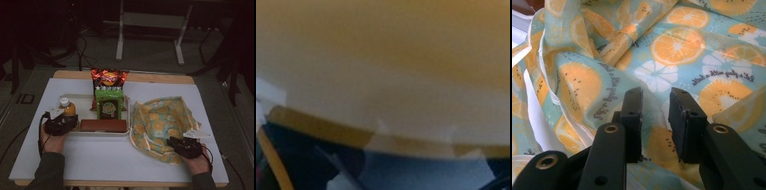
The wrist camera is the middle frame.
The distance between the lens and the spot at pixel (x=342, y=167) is 6.2 centimetres.
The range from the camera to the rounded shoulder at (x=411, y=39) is 5.0 centimetres.
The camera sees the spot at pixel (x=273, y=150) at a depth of 6.6 centimetres.
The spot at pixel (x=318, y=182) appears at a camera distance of 6.6 centimetres.
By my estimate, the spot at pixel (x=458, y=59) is 5.1 centimetres from the camera.
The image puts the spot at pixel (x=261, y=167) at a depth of 7.5 centimetres.
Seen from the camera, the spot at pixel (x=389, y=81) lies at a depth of 5.3 centimetres.
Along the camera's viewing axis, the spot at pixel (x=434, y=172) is 6.1 centimetres out.
